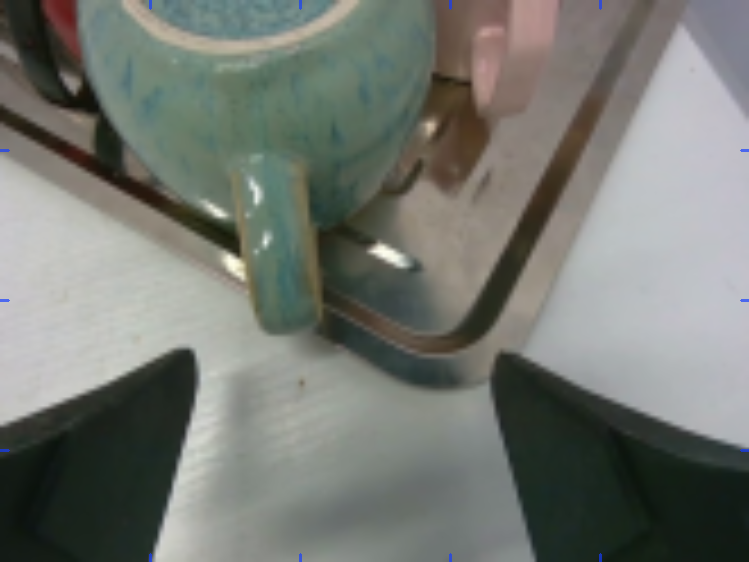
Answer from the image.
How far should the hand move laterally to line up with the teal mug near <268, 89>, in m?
Left by 0.018 meters.
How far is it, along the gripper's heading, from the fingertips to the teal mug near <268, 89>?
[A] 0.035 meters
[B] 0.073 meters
[A] 0.035 meters
